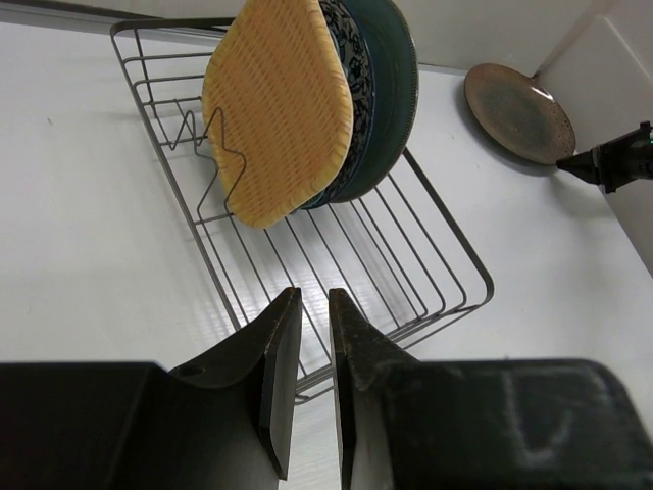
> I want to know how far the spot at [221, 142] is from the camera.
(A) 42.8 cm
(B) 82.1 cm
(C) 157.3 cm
A
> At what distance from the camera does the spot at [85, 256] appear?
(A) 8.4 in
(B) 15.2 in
B
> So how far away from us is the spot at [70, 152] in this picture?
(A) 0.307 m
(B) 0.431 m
B
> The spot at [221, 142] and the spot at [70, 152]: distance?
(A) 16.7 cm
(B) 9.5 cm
A
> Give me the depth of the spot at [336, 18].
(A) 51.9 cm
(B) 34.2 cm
B
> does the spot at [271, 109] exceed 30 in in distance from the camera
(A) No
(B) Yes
A
